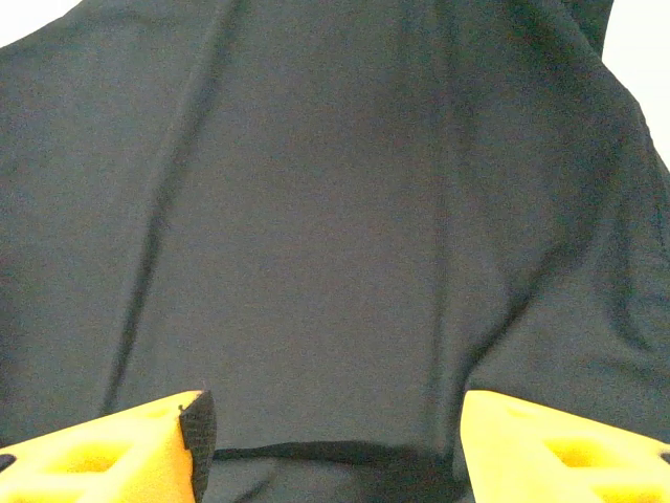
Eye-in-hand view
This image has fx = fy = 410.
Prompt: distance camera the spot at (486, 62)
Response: 19.0 centimeters

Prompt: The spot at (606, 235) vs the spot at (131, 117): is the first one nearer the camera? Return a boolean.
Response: True

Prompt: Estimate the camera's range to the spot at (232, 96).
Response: 24.6 centimeters

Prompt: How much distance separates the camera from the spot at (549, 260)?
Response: 17.9 centimeters

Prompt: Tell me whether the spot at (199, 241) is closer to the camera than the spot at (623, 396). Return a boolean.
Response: False

